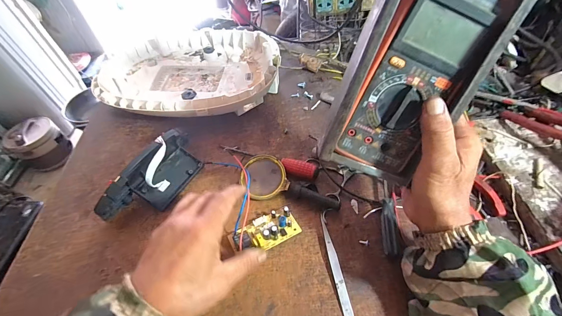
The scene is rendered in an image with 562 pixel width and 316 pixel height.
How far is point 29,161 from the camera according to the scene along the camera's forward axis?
1.457m

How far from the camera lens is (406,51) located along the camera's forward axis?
0.795 ft

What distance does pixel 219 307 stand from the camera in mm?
317

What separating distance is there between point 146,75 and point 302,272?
49.8 centimetres

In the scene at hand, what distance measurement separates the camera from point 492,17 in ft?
0.735

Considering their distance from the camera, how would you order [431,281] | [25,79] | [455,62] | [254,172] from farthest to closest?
1. [25,79]
2. [254,172]
3. [431,281]
4. [455,62]

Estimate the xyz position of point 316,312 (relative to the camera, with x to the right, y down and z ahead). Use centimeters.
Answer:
(4.0, 17.3, 31.1)

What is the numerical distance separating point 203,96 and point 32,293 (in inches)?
14.59

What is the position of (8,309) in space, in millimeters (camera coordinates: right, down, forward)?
(-315, 176, 323)

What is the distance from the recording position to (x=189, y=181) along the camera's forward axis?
42.5cm

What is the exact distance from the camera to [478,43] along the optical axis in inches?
9.33

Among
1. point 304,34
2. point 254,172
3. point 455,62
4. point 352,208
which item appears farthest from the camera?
point 304,34

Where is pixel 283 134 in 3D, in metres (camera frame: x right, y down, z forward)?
(0.004, -0.040, 0.483)

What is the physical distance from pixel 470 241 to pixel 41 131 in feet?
5.964

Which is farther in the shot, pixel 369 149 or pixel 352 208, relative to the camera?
pixel 352 208

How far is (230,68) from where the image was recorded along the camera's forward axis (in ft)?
1.896

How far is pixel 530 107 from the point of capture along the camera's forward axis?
0.448 metres

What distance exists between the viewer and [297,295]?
323 mm

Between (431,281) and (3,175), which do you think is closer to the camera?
(431,281)

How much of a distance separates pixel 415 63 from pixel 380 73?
3.0 cm

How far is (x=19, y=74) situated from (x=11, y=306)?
158.3 centimetres

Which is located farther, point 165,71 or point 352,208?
point 165,71

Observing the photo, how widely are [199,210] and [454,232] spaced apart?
0.243m
